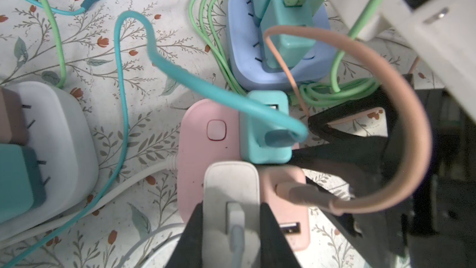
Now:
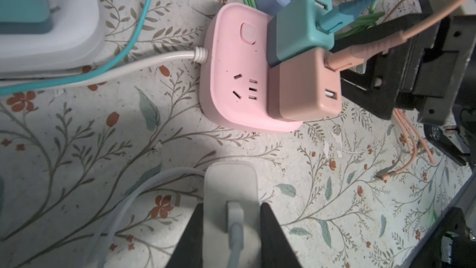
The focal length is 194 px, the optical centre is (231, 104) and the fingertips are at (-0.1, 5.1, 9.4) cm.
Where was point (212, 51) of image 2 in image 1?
[176, 166]
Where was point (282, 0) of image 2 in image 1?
[257, 74]
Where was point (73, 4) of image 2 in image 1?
[59, 170]
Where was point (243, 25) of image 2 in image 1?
[209, 123]
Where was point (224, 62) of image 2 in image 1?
[190, 172]
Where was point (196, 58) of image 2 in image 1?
[169, 167]
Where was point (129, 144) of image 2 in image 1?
[126, 257]
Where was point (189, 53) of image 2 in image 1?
[164, 163]
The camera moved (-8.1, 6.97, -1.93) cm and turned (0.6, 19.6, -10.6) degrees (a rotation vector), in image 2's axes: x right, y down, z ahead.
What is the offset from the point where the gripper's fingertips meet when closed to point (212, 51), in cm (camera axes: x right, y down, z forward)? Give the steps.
In image 1: (176, 166)
Lens distortion: small
Without the rotation = (176, 166) rotated by (-0.6, -19.6, 10.6) degrees = (79, 160)
Disparity in x = 79 - 212 = -133 px
Pixels from centre = 79 - 231 = -152 px
Depth = (focal length * move right - pixels from centre * move ahead) / disparity = (194 * (-8.1) - (-152) * (-1.93)) / (-133) = (-1571.4 - 293.36) / (-133) = -1864.76 / (-133) = 14.0 cm
Right of the camera ~ -1.4 cm
Down from the camera ~ -3.6 cm
From the fingertips = (right, down, depth) - fingertips = (-1.4, -3.6, 14.0) - (-0.1, 5.1, 9.4) = (-1.3, -8.7, 4.6) cm
Between the fingers? no
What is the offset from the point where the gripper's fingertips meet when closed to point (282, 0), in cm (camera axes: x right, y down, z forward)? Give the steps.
In image 1: (257, 74)
Lens distortion: small
Without the rotation = (257, 74) rotated by (-0.6, -19.6, 10.6) degrees = (195, 75)
Disparity in x = 195 - 282 = -87 px
Pixels from centre = 195 - 231 = -36 px
Depth = (focal length * move right - pixels from centre * move ahead) / disparity = (194 * (-8.1) - (-36) * (-1.93)) / (-87) = (-1571.4 - 69.48) / (-87) = -1640.88 / (-87) = 18.9 cm
Right of the camera ~ 5.0 cm
Down from the camera ~ -9.5 cm
From the fingertips = (right, down, depth) - fingertips = (5.0, -9.5, 18.9) - (-0.1, 5.1, 9.4) = (5.1, -14.6, 9.5) cm
Between the fingers? no
